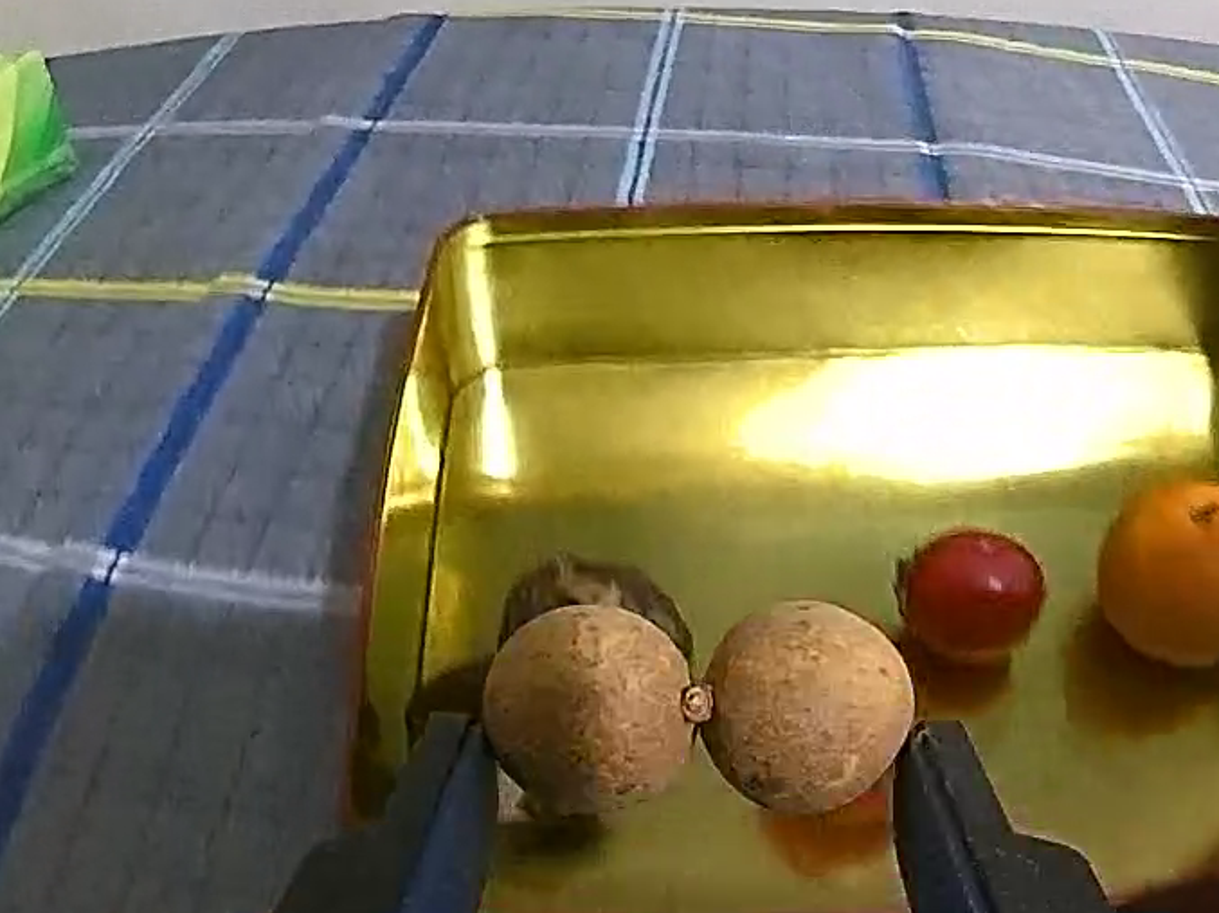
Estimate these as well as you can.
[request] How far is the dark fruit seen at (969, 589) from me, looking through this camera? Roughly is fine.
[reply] Roughly 21 centimeters.
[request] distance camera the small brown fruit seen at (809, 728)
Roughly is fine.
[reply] Roughly 11 centimeters.
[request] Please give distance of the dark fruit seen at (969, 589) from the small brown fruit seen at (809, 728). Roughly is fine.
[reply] Roughly 11 centimeters.
